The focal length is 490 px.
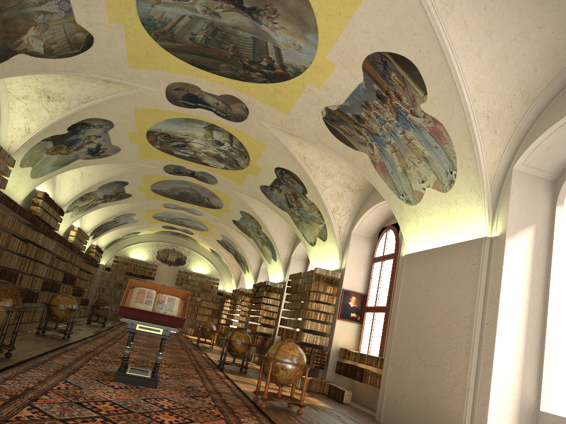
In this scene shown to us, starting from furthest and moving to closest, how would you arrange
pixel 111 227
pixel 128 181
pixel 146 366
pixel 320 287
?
pixel 111 227
pixel 128 181
pixel 320 287
pixel 146 366

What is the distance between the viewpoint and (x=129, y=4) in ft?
32.3

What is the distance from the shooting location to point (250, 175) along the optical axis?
62.4 feet

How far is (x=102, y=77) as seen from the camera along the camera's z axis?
1270 cm

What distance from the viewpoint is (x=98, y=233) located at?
32.0m

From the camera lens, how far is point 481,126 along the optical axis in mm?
8749

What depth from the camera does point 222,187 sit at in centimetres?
2232

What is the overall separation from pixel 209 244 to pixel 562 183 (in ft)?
102

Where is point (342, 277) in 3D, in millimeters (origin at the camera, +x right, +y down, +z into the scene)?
(1986, 1844, 16228)

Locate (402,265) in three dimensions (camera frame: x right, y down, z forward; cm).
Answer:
(299, 110, 1226)

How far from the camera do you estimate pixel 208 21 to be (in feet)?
33.8

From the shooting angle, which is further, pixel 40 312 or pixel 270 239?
pixel 270 239

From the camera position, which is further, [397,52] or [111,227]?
[111,227]

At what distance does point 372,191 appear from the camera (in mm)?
15532

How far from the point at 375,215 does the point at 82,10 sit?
9991mm

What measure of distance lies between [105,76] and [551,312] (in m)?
11.5

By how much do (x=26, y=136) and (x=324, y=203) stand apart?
929 cm

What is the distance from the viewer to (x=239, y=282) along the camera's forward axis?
3914 cm

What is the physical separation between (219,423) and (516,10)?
7.66 metres

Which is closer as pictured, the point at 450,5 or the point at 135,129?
the point at 450,5

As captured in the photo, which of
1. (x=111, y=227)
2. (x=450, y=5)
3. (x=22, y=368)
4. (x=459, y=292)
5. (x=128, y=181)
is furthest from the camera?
(x=111, y=227)

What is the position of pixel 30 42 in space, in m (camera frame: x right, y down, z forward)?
(-5.36, -3.80, 10.39)

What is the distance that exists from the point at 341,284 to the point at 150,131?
836cm
